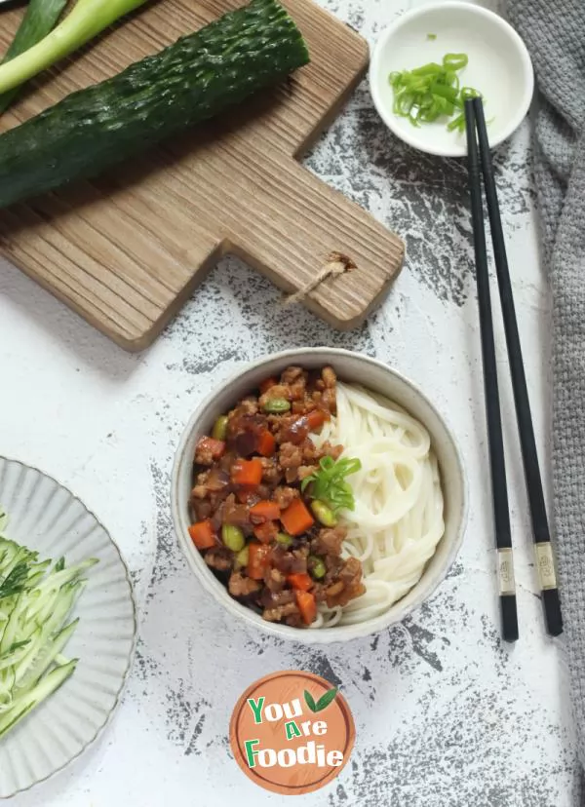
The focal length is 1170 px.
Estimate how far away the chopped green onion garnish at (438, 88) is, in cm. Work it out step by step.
Edge pixels: (391, 93), (478, 93)
Physical size: about 3.9 cm
Size in the image = 478 - 391 = 87 px
Distance from the camera = focal length * physical size / size in the image = 1170 * 3.9 / 87 = 52.4 cm
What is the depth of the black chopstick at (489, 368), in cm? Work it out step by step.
Edge pixels: (469, 99), (510, 644)
Physical size: about 24.0 cm
Size in the image = sqrt((510 - 469)^2 + (644 - 99)^2) = 547 px
Distance from the camera = focal length * physical size / size in the image = 1170 * 24.0 / 547 = 51.3 cm
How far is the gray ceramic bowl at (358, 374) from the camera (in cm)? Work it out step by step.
Edge pixels: (170, 494), (468, 494)
Physical size: about 11.8 cm
Size in the image = 468 - 170 = 298 px
Distance from the camera = focal length * physical size / size in the image = 1170 * 11.8 / 298 = 46.3 cm
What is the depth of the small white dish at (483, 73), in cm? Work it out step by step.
Edge pixels: (368, 79), (534, 79)
Physical size: about 7.6 cm
Size in the image = 534 - 368 = 166 px
Distance from the camera = focal length * physical size / size in the image = 1170 * 7.6 / 166 = 53.6 cm
